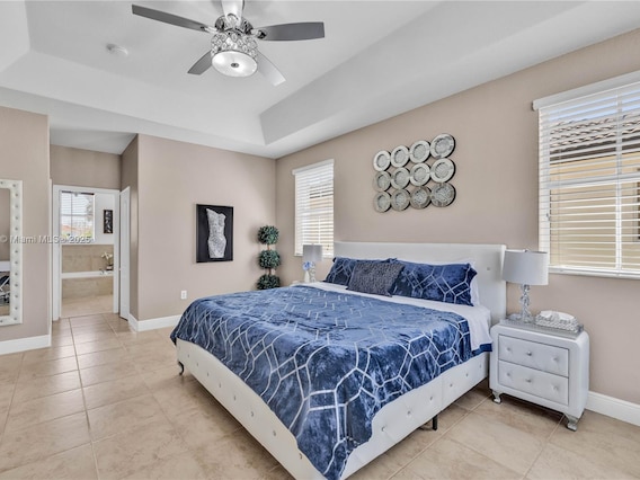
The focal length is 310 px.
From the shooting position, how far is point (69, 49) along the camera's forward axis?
3025 mm

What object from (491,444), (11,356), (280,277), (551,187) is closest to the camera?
(491,444)

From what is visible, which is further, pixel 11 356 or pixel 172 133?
pixel 172 133

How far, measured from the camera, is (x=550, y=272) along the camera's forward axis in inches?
110

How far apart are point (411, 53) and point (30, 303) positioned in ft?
16.7

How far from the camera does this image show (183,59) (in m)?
3.30

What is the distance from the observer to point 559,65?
2.76 meters

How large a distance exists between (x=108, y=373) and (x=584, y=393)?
4.09 m

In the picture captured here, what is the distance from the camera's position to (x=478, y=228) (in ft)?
10.7

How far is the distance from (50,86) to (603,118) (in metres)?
5.16

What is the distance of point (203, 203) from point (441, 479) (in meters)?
4.56

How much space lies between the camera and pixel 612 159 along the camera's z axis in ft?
8.38

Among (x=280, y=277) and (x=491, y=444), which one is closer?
(x=491, y=444)

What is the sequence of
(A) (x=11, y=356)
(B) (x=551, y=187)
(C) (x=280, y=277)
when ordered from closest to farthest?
1. (B) (x=551, y=187)
2. (A) (x=11, y=356)
3. (C) (x=280, y=277)

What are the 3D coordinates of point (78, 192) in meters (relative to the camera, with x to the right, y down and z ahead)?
(-3.93, -0.78, 4.92)

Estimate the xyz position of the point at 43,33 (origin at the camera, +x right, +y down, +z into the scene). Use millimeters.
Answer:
(-2566, -1916, 2794)

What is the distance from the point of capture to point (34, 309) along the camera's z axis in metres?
3.67

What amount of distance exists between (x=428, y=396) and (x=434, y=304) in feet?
3.07

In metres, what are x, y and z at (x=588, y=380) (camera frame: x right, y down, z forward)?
(2.13, 1.11, 2.60)

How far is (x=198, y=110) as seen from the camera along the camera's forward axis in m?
4.25

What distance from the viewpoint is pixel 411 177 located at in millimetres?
3797

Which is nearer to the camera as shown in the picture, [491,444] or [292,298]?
[491,444]

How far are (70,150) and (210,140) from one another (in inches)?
90.3
